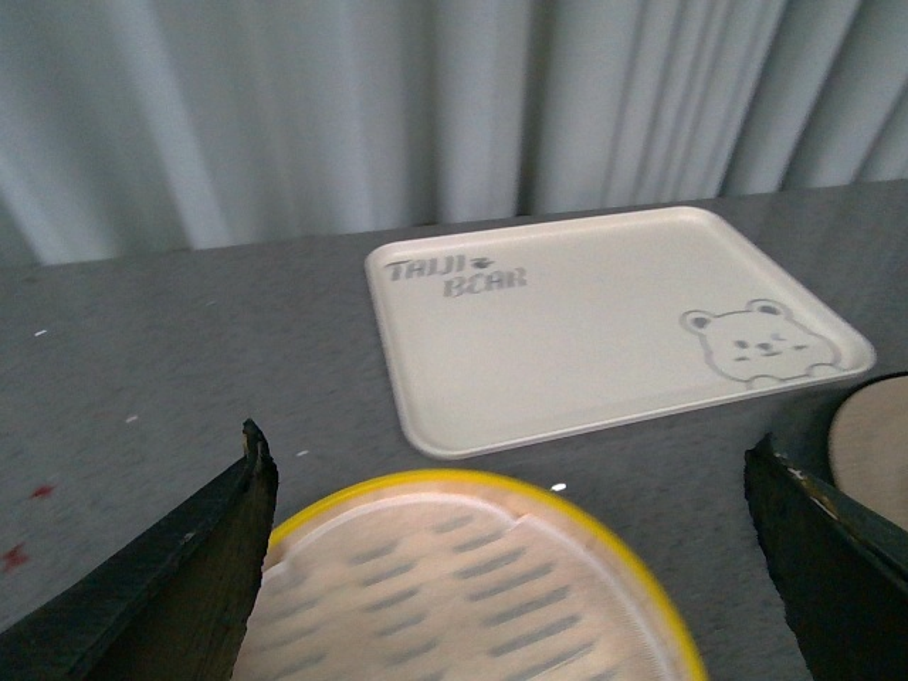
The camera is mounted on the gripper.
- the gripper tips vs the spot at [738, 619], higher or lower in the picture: higher
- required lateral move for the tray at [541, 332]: right
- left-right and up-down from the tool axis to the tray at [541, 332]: right 7 centimetres, down 16 centimetres
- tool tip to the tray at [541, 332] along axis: 35 centimetres
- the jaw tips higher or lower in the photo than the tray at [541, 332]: lower
